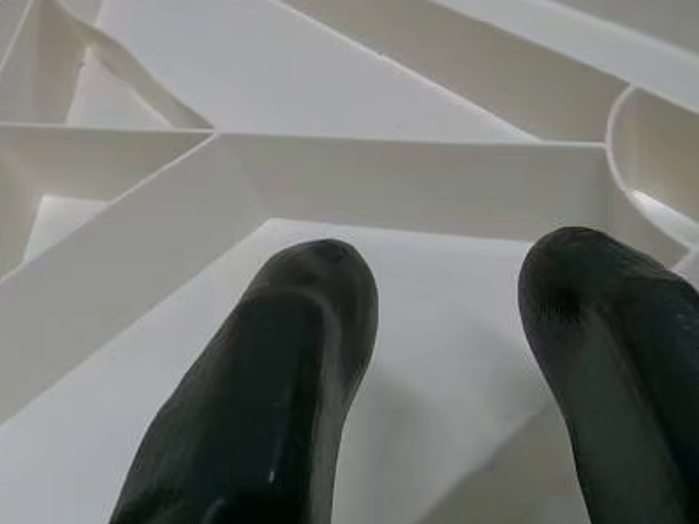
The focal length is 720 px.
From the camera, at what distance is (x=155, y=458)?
0.209 ft

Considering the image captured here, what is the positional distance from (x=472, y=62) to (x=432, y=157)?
5.2 cm

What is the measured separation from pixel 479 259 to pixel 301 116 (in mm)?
80

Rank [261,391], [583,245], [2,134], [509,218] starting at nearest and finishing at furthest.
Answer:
1. [261,391]
2. [583,245]
3. [509,218]
4. [2,134]

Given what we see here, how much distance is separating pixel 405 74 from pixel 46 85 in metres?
0.126

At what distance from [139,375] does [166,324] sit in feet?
0.044

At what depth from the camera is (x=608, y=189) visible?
0.135 m

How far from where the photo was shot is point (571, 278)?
3.24 inches

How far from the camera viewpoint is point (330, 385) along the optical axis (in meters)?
0.073

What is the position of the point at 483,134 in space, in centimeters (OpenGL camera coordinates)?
(3.4, 3.2, -17.7)

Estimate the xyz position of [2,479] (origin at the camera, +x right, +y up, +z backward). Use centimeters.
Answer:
(-7.3, -4.6, -15.6)

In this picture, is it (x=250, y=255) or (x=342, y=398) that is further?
(x=250, y=255)

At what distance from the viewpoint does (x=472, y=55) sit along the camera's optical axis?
0.604 ft

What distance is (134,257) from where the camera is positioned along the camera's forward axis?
0.547 feet

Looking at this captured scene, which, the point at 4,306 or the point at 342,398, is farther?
the point at 4,306

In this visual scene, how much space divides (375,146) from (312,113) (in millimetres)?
59

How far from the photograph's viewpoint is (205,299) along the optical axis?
17.0 centimetres

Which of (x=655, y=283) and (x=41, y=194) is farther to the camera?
(x=41, y=194)

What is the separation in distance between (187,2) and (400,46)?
0.107 meters

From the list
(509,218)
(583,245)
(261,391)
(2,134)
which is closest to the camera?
(261,391)

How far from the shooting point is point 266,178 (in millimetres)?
170

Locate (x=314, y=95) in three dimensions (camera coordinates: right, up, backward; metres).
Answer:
(-0.010, 0.050, -0.210)

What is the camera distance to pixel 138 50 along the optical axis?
0.853ft
